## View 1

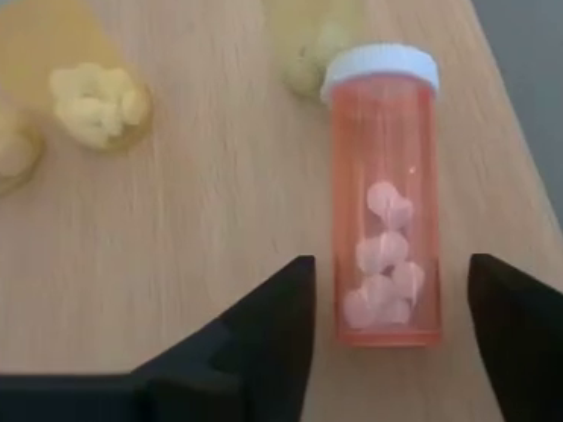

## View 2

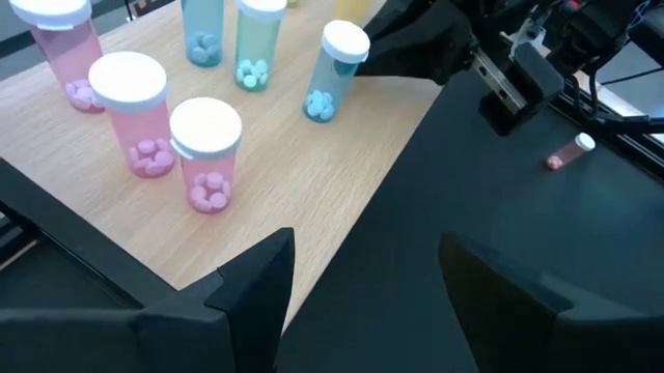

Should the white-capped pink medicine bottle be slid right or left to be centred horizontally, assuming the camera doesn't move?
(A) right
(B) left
A
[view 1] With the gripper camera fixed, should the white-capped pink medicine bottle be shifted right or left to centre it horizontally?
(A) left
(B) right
A
